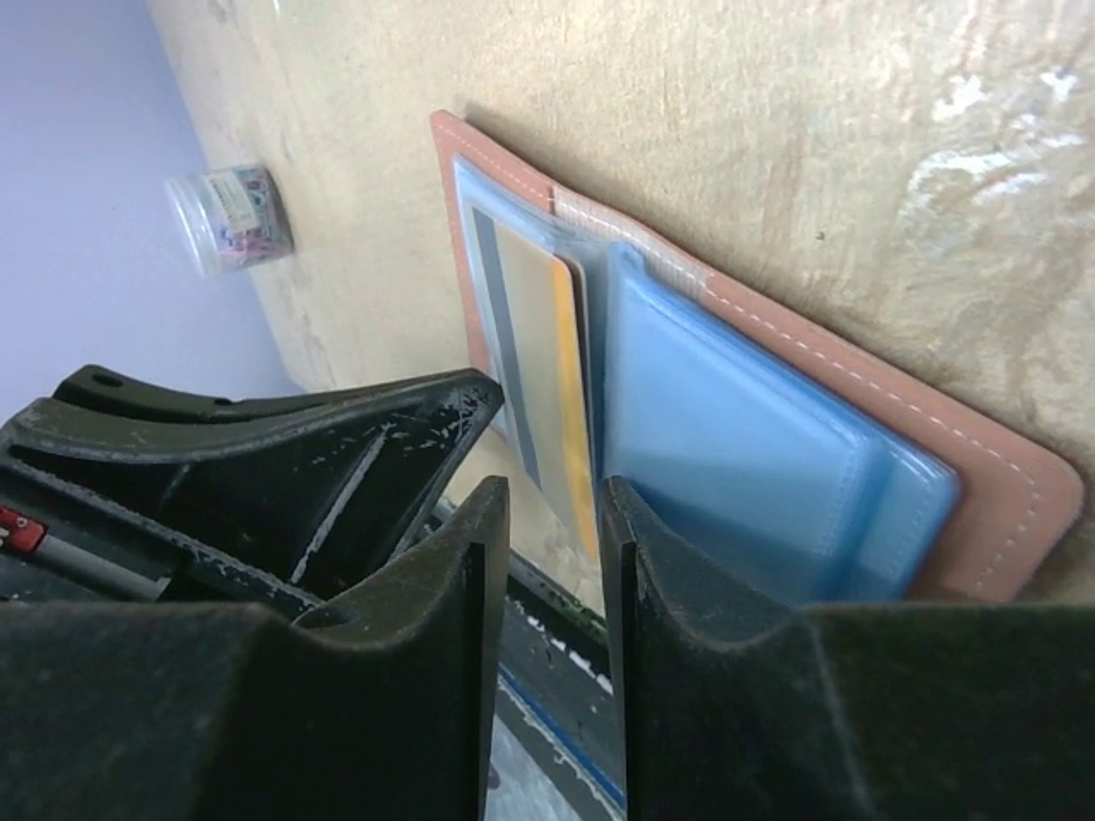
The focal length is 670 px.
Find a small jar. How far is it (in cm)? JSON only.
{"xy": [230, 209], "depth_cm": 38.6}
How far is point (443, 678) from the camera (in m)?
0.069
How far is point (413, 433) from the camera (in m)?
0.191
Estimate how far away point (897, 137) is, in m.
0.082
